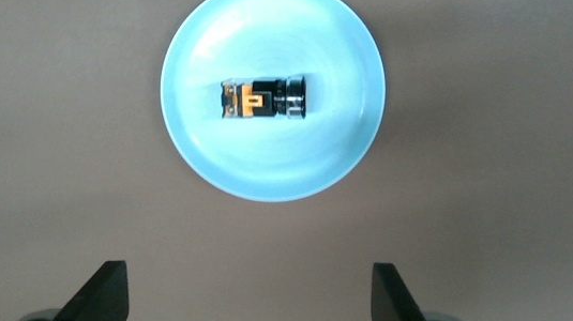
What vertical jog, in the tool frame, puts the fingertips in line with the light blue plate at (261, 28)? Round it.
13 centimeters up
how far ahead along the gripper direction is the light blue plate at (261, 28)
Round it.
~19 centimeters
